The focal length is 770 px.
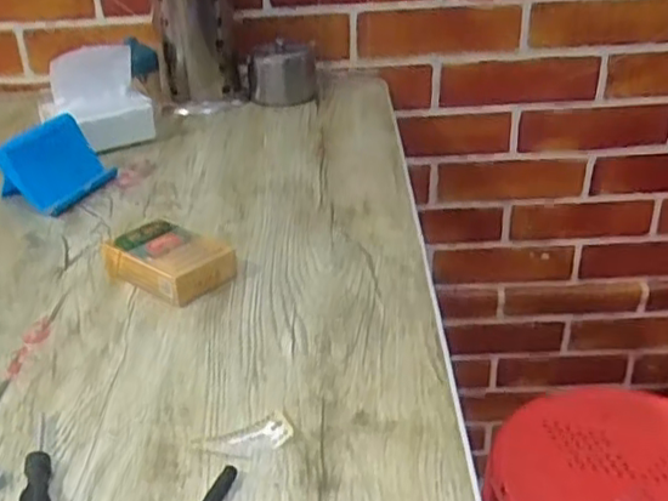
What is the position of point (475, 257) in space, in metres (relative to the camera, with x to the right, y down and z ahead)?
(0.217, 0.011, 1.189)

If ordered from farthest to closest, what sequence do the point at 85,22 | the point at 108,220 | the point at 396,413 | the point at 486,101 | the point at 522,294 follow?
the point at 522,294 → the point at 486,101 → the point at 85,22 → the point at 108,220 → the point at 396,413

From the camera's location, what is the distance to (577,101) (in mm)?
1054

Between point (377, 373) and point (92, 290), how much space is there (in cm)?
22.5

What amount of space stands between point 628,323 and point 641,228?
16.5 centimetres

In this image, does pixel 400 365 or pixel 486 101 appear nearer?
pixel 400 365

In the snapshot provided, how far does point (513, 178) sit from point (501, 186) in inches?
0.81

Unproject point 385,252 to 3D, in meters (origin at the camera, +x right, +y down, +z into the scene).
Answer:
(0.039, 0.002, 0.578)

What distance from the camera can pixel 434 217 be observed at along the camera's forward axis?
115.5 centimetres

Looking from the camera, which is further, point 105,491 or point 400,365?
point 400,365

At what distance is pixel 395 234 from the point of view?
1.995 feet

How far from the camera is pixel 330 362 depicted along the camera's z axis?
45.8 cm

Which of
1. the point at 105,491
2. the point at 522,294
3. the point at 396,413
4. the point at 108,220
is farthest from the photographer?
the point at 522,294

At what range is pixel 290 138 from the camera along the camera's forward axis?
2.621ft

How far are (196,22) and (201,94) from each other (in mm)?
80

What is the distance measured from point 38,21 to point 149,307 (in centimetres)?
59.5

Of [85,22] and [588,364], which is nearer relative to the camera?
[85,22]

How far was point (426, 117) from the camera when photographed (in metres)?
1.059

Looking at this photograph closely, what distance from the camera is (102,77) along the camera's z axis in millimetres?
791

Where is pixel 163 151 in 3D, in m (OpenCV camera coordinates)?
(-0.175, -0.102, 0.783)

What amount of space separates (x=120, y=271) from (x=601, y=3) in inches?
30.43

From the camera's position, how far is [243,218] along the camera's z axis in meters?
0.632

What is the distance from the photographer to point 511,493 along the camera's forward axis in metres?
0.758
